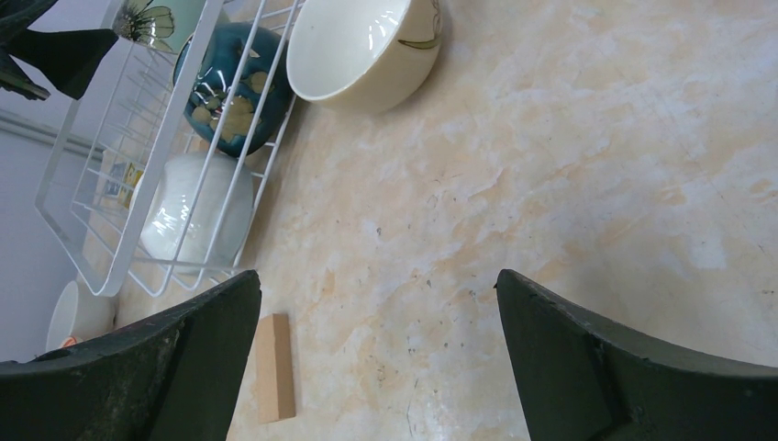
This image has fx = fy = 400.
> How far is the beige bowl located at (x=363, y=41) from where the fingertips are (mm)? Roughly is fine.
about 226 mm
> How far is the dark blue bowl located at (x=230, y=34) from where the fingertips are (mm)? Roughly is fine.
about 280 mm
